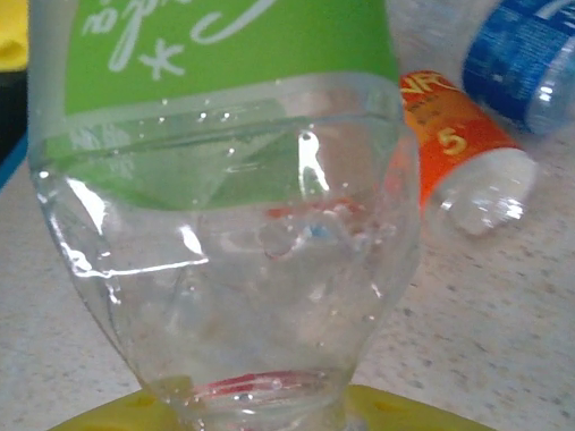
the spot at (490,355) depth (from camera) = 214 mm
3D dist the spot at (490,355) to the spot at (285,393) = 185 mm
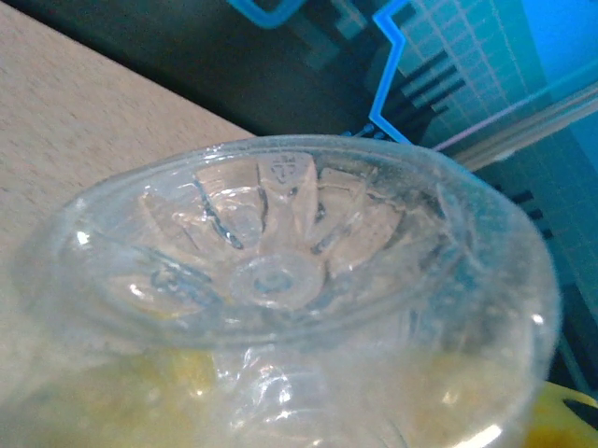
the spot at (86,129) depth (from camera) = 368 mm
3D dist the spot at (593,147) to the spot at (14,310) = 859 mm
